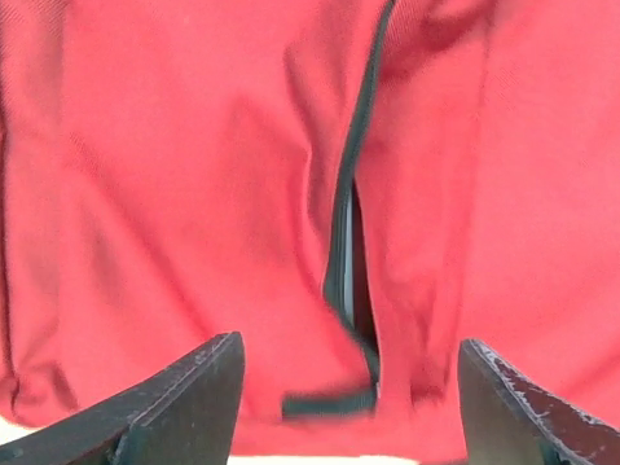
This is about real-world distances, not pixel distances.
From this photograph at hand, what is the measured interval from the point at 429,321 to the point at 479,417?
165 millimetres

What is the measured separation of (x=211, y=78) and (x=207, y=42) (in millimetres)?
16

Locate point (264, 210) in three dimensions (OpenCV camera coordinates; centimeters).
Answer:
(-2.0, -1.0, 26.4)

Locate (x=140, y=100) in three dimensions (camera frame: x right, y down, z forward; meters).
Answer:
(-0.074, -0.058, 0.260)

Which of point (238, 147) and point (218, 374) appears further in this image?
point (238, 147)

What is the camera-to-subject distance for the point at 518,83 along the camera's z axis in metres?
0.254

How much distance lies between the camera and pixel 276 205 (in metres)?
0.264

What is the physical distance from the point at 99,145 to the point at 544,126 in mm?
204

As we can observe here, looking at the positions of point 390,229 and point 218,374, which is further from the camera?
point 390,229

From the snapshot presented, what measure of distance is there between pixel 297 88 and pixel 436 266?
106 mm

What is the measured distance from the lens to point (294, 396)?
27.6 cm

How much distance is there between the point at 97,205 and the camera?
0.264 meters

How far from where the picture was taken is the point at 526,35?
0.251 meters

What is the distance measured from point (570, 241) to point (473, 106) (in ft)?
0.263

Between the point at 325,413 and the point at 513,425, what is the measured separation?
20.0 cm

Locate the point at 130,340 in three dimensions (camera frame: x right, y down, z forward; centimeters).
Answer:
(-8.3, 5.0, 26.9)

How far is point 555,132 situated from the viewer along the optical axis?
0.831ft

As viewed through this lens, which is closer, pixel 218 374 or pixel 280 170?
pixel 218 374

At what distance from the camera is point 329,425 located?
277mm

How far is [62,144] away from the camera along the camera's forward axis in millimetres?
264

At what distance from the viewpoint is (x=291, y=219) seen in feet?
0.874
